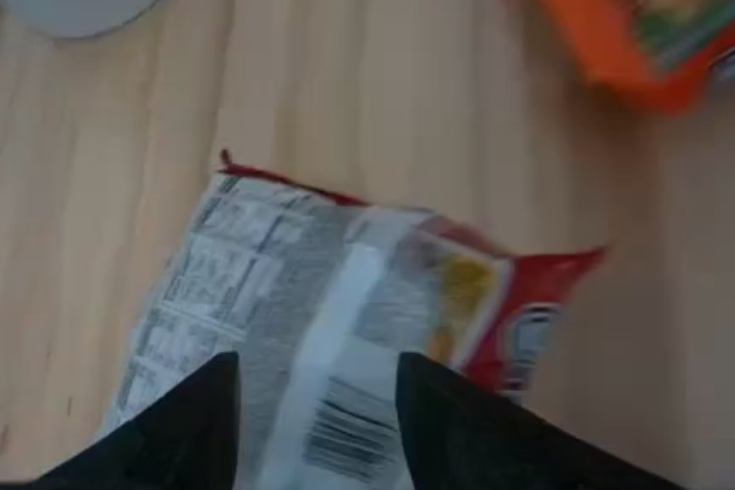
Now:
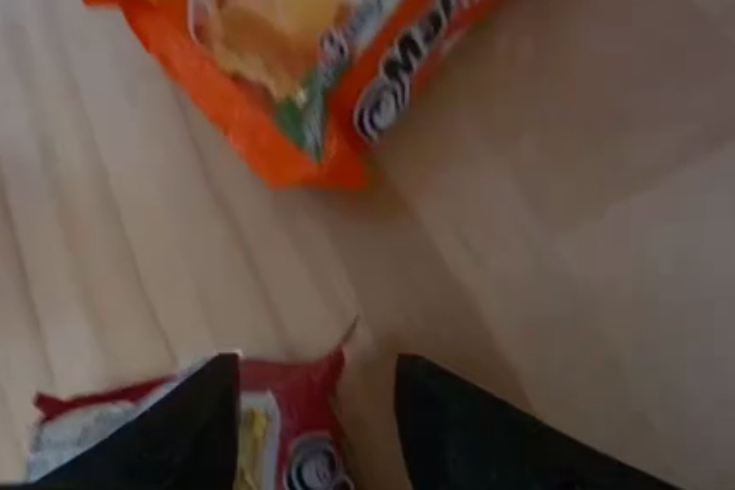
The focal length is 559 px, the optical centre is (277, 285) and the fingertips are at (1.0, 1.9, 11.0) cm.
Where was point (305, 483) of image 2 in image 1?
[519, 339]
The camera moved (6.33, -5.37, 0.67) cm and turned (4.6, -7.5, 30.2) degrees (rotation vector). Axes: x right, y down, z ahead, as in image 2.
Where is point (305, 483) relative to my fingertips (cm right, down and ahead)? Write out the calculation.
Same point in image 1: (519, 339)
Lens distortion: small
Without the rotation = (519, 339) rotated by (-4.6, 7.5, -30.2) degrees = (615, 229)
Shift in x = 615 - 305 = 310 px
Pixels from centre = 615 - 277 = 338 px
Depth = (focal length × move right - pixels from centre × move ahead) / shift = (559 × 6.33 - 338 × 0.67) / 310 = (3538.47 - 226.46) / 310 = 3312.01 / 310 = 10.7 cm
Right of the camera = (x - centre x) × depth / focal length = (305 - 277) × 10.7 / 559 = 0.5 cm
Down from the camera = (y - centre y) × depth / focal length = (483 - 285) × 10.7 / 559 = 3.8 cm
From the fingertips = (right, down, depth) - fingertips = (0.5, 3.8, 10.7) - (1.0, 1.9, 11.0) = (-0.5, 1.9, -0.3) cm
Between the fingers? maybe
